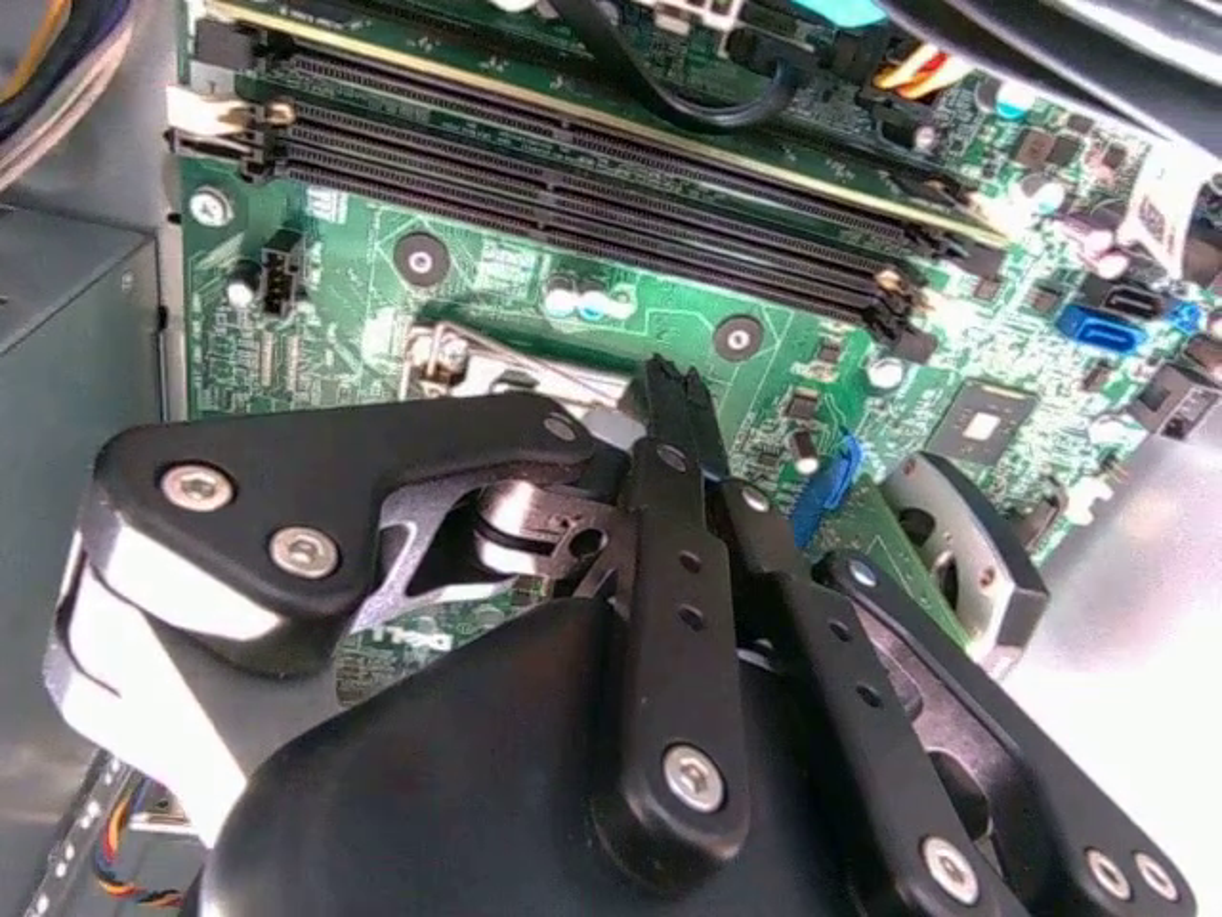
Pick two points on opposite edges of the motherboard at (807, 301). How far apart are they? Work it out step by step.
True size ≈ 24.1 cm
Edge pixels: (170, 113), (1201, 418)
Size in the image = √((1201 − 170)² + (418 − 113)²) = 1075 px
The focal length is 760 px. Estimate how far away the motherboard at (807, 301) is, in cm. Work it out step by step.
Depth = focal length × true size ÷ size in the image = 760 × 24.1 ÷ 1075 = 17.0 cm
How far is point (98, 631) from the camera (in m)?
0.073
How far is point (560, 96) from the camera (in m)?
0.118
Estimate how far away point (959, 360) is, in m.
0.189
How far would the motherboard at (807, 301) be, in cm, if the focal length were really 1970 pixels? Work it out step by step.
Depth = focal length × true size ÷ size in the image = 1970 × 24.1 ÷ 1075 = 44.2 cm
